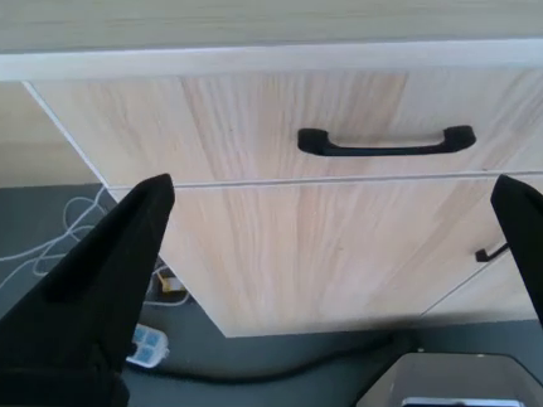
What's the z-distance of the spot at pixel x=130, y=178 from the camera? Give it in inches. 13 inches
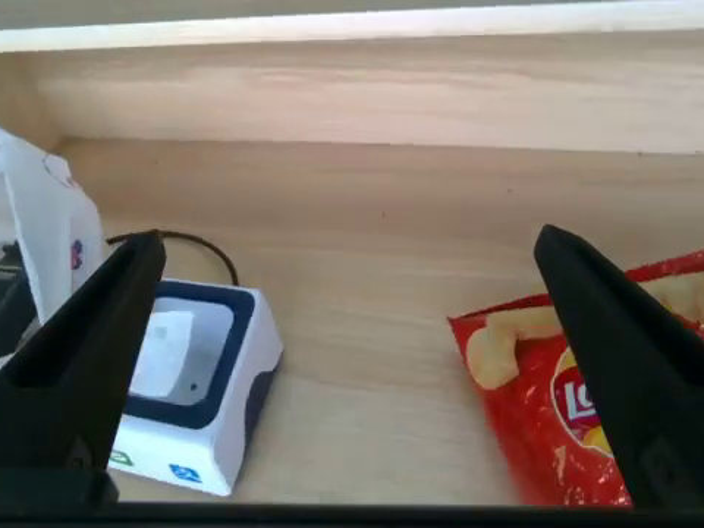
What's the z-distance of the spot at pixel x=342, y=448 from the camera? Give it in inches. 12 inches
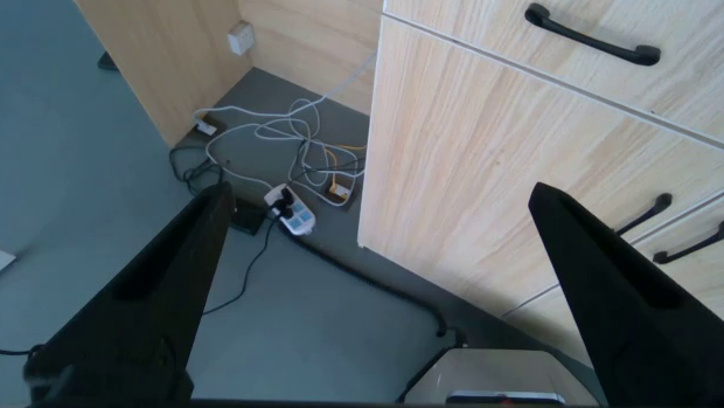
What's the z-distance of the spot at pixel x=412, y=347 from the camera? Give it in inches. 38 inches
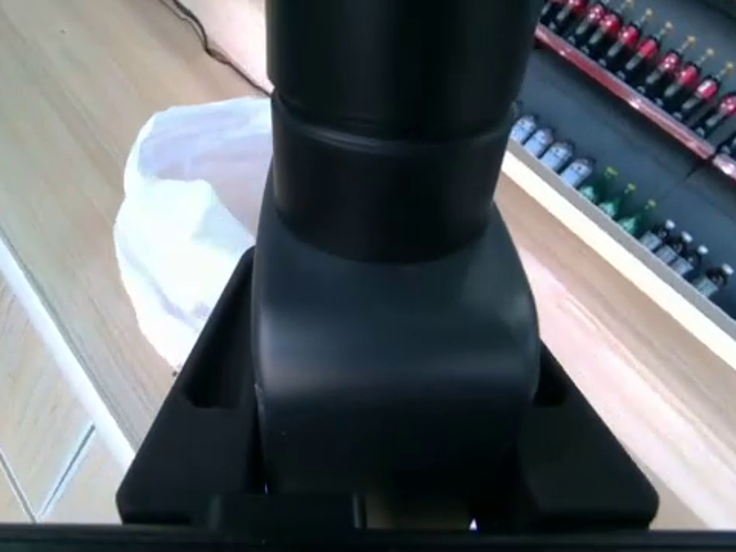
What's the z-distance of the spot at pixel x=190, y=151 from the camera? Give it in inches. 13 inches
